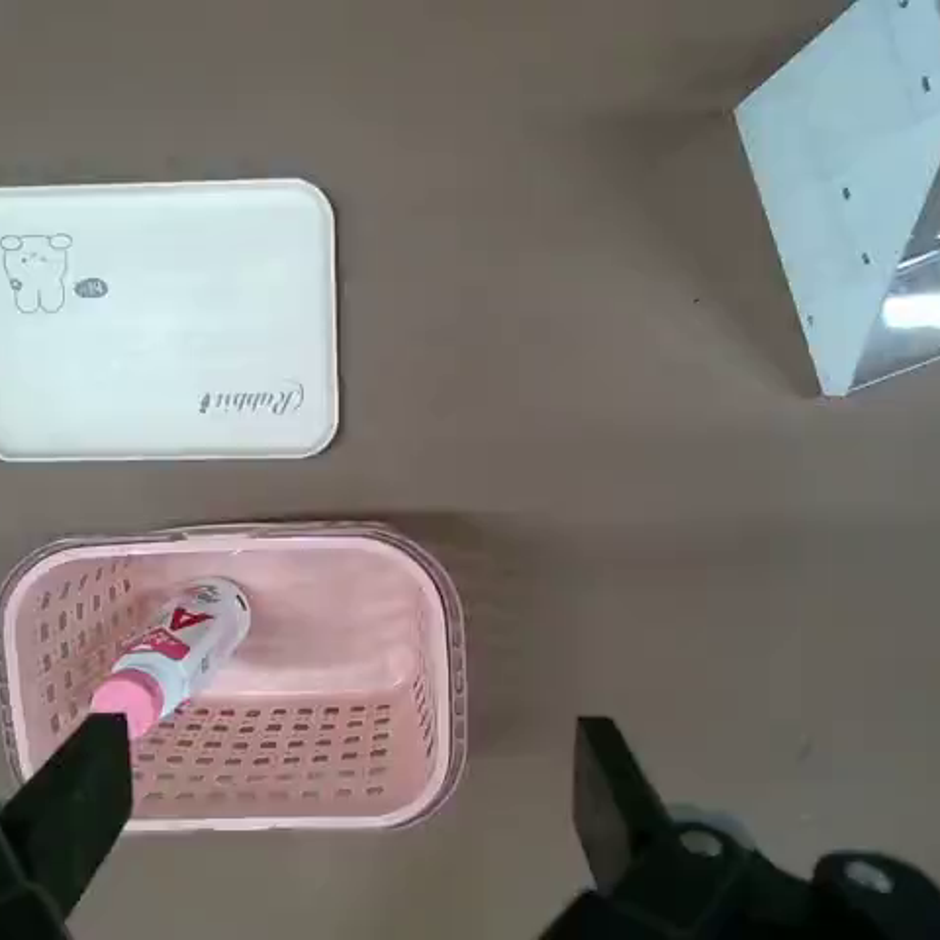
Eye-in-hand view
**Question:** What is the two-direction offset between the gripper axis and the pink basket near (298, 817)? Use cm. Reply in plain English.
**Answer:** The alignment correction needed for the pink basket near (298, 817) in the end effector's frame is 6.2 cm to the left and 21.3 cm down.

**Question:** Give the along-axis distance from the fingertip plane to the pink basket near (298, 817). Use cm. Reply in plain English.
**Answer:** Ignoring sideways offset, the pink basket near (298, 817) is ahead of the fingertips along the approach axis by 31.6 cm.

